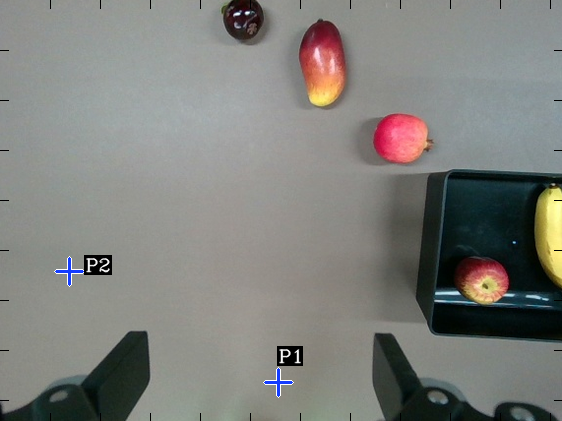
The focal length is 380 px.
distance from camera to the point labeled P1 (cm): 69
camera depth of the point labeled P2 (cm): 68
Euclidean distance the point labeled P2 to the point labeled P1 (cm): 42
